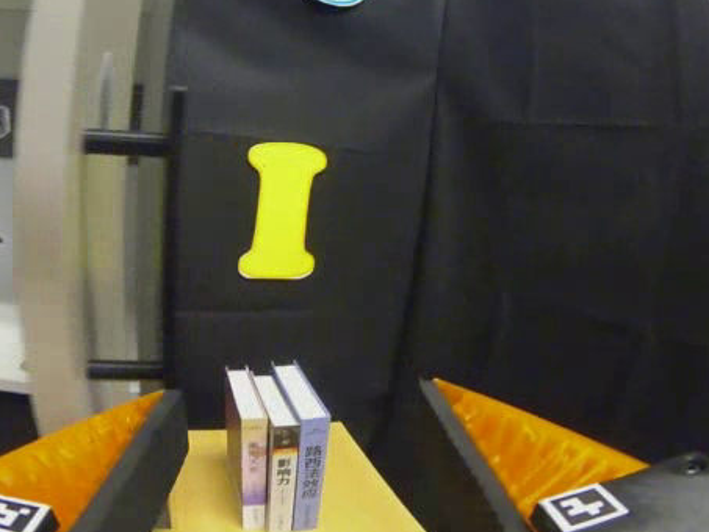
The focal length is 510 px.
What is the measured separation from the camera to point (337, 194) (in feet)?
3.51

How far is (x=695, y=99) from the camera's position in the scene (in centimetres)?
63.4

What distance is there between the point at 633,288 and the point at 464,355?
47.0cm

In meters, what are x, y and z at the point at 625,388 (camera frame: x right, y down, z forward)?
(0.484, 0.272, 0.782)

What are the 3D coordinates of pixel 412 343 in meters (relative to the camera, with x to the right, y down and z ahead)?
(0.145, 0.221, 1.227)

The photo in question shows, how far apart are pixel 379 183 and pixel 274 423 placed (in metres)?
0.70

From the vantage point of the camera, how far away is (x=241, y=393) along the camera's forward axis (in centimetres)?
63.5

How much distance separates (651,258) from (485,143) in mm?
486

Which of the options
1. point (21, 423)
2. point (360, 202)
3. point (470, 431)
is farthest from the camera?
point (360, 202)

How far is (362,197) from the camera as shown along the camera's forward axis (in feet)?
3.60

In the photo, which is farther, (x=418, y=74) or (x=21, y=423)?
(x=418, y=74)

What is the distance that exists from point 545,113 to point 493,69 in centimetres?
19.6

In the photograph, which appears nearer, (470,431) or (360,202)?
(470,431)

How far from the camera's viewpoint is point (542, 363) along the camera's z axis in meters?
0.95

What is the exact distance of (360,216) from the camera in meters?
1.11

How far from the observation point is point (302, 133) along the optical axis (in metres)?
1.00

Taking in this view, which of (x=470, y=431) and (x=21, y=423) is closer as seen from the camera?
(x=470, y=431)

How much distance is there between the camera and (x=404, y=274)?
1200 millimetres

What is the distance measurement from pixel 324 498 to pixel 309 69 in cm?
92.3

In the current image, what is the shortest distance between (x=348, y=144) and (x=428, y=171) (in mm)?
217

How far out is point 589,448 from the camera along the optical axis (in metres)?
0.11

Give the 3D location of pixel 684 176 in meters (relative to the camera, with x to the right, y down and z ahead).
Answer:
(0.544, -0.130, 0.675)

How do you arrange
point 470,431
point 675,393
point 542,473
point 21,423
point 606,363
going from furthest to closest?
point 606,363, point 675,393, point 21,423, point 470,431, point 542,473
